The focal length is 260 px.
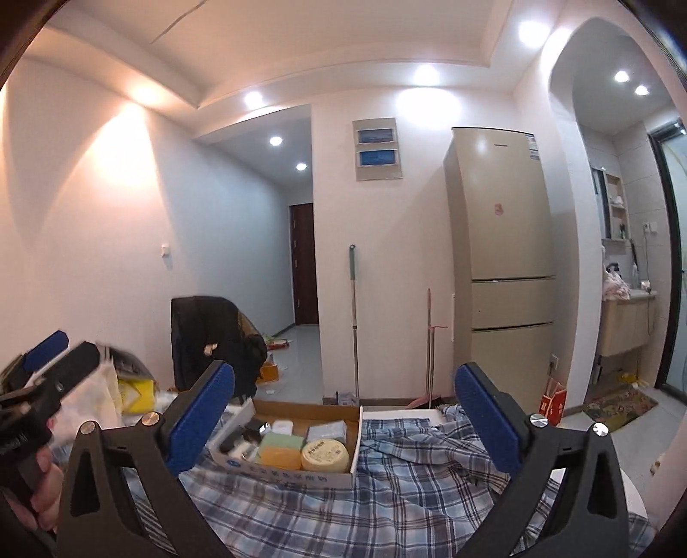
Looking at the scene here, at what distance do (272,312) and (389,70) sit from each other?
345.4 centimetres

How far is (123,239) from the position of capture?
138.5 centimetres

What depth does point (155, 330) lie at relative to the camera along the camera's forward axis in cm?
169.4

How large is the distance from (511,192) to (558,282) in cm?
76.2

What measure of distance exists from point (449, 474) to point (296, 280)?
4484 mm

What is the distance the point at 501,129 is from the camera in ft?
3.472

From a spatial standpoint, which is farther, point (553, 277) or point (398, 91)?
point (398, 91)

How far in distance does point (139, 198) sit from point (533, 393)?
9.817 feet

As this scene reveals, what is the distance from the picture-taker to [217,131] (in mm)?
2003

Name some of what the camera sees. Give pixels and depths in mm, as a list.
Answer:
- cardboard box (241, 462): 319 mm

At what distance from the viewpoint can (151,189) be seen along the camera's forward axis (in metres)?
1.611

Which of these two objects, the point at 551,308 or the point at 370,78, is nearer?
the point at 551,308

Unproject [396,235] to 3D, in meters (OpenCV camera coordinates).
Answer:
(0.361, -0.344, 1.727)

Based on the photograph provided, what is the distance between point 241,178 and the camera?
301.8 centimetres

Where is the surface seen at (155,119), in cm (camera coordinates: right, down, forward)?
(-158.7, -141.8, 146.9)

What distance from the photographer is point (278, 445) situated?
368 millimetres

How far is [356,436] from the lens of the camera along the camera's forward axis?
1.413ft

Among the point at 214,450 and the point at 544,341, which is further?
the point at 544,341
